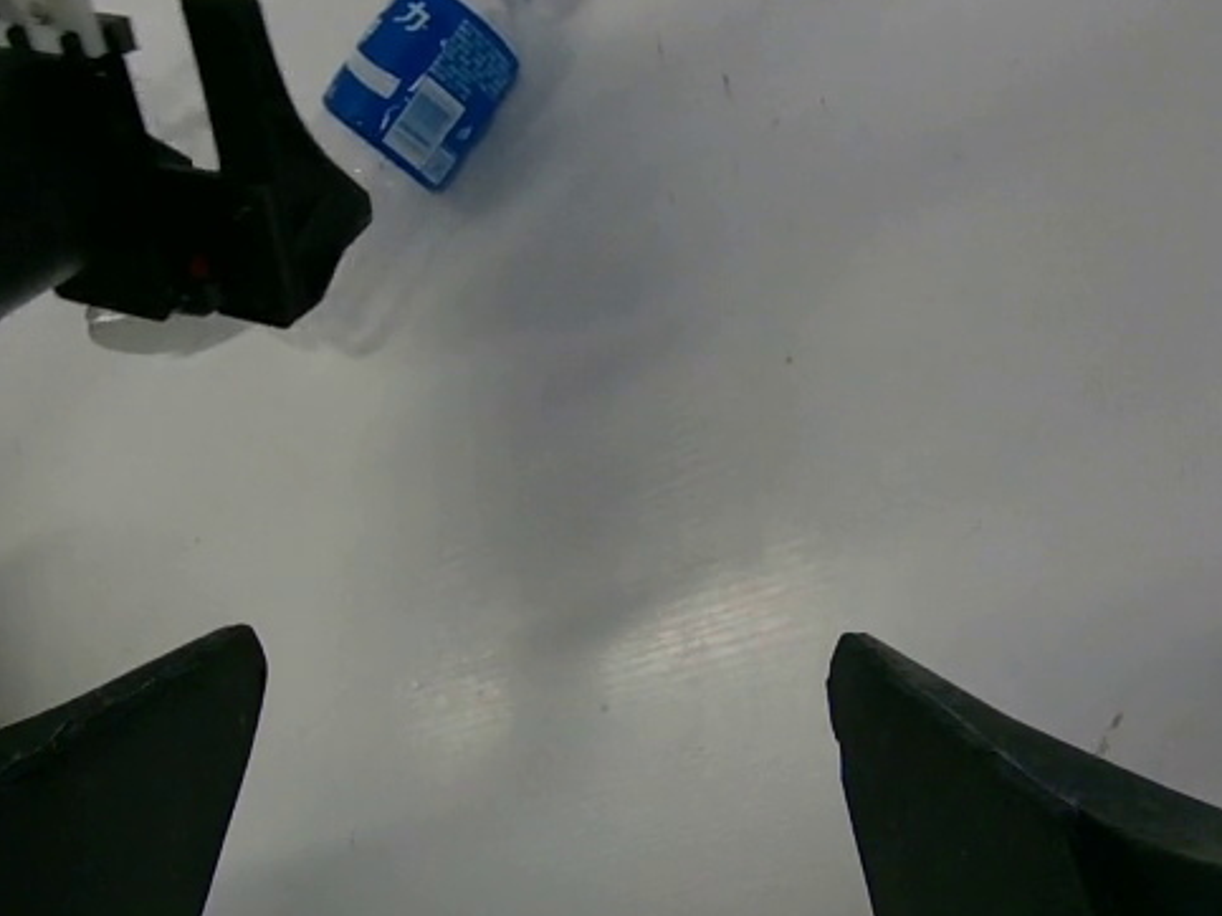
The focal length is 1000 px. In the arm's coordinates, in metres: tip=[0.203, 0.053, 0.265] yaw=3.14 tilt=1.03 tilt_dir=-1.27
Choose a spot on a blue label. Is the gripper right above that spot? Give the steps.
Blue label: pixel (431, 74)
Where the gripper would land: (865, 631)
Offset right in the image ≈ -0.154 m
Offset up in the image ≈ 0.224 m
Image right, in the arm's axes = (cos(yaw), sin(yaw)) = (cos(3.14), sin(3.14)) = (-1.000, 0.002)
Image up, in the arm's axes = (-sin(yaw), cos(yaw)) = (-0.002, -1.000)
Move = offset right · image right + offset up · image up = -0.154 · (-1.000, 0.002) + 0.224 · (-0.002, -1.000) = (0.154, -0.224) m
New position = tip + move = (0.203, 0.053) + (0.154, -0.224) = (0.357, -0.171) m
Length of the move = √(0.154² + (-0.224)²) = 0.272 m
Lined up (within 0.02 m)? 0.272 ≥ 0.02, so no
